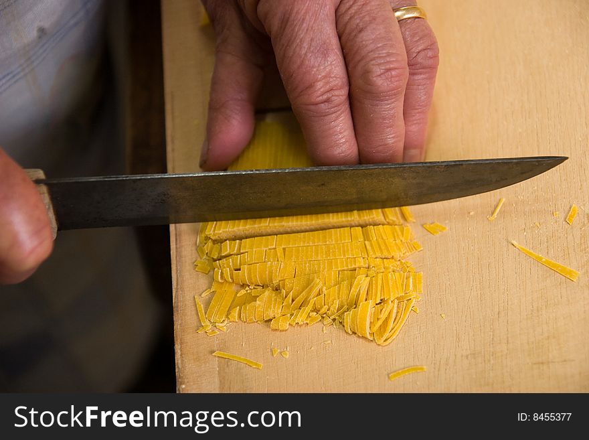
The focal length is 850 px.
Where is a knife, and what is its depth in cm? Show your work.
Position in the image: (274, 192)
Edges: (49, 204), (563, 160)
Apparent span = sqrt((563 - 49)**2 + (204 - 160)**2) = 516 px
True span ~ 22.5 cm
Distance from the camera = focal length * true span / apparent span = 850 * 22.5 / 516 = 37.1 cm
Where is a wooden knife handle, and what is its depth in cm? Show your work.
Position in the image: (45, 197)
Edges: (34, 169), (56, 235)
Apparent span = sqrt((56 - 34)**2 + (235 - 169)**2) = 70 px
True span ~ 2.8 cm
Distance from the camera = focal length * true span / apparent span = 850 * 2.8 / 70 = 34.0 cm
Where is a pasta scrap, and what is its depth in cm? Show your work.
Position in the image: (549, 263)
Edges: (511, 243), (577, 277)
Apparent span = sqrt((577 - 511)**2 + (277 - 243)**2) = 74 px
True span ~ 3.3 cm
Distance from the camera = focal length * true span / apparent span = 850 * 3.3 / 74 = 37.9 cm
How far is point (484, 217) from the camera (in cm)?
39.2
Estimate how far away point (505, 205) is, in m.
0.39
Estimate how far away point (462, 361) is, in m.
0.36
